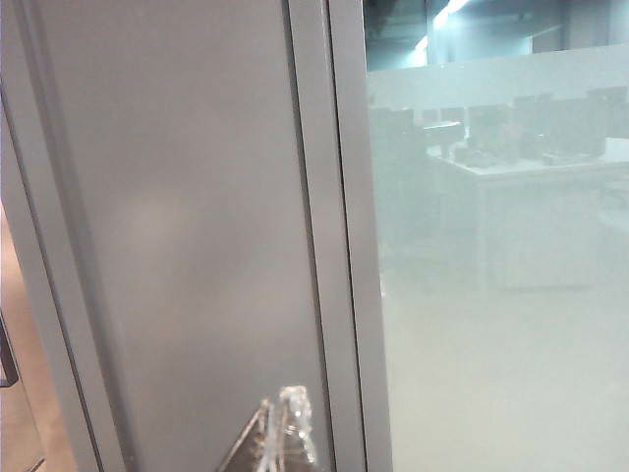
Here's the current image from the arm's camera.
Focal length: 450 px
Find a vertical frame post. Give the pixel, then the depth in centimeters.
(334, 216), 35.1 centimetres
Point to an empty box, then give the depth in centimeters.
I can't find the empty box in this picture.
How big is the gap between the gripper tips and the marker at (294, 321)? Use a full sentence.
I don't see a marker.
